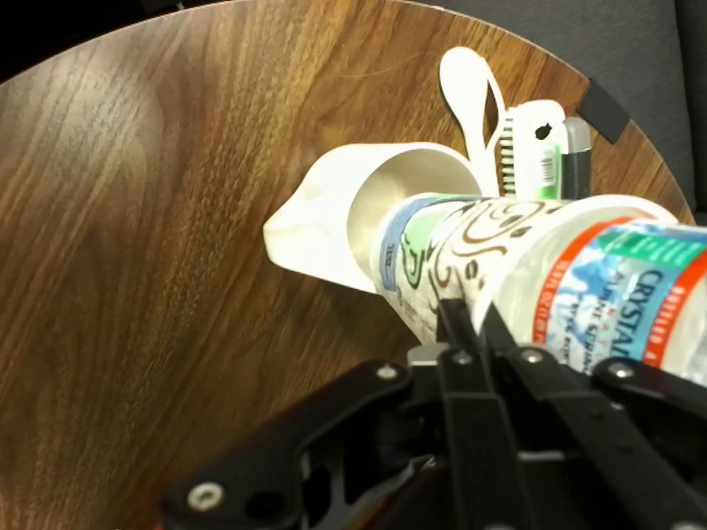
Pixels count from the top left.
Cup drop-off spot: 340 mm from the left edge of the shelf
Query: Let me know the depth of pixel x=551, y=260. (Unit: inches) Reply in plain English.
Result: That's 6.1 in.
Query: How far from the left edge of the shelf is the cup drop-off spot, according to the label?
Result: The label puts the cup drop-off spot 340 mm from the left edge of the shelf.
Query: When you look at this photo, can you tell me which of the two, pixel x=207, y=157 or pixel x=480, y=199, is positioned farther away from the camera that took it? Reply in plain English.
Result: Pixel x=207, y=157 is more distant.
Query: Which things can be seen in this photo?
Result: A white container, a patterned paper cup, a labelled clear plastic bottle, a white spoon, a comb-like or brush-like white item and a small grey and black item are on or above a round wooden table, with a black gripper in front.
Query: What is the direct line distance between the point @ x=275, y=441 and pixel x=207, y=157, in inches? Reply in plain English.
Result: I'd say 10.1 in.
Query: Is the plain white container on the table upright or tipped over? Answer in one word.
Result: Tipped
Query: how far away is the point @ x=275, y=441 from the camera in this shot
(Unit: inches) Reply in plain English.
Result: It's roughly 3.8 in from the lens.
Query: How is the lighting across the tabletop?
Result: The light is uneven, with a soft bright glare towards the upper left of the tabletop and darker areas elsewhere.
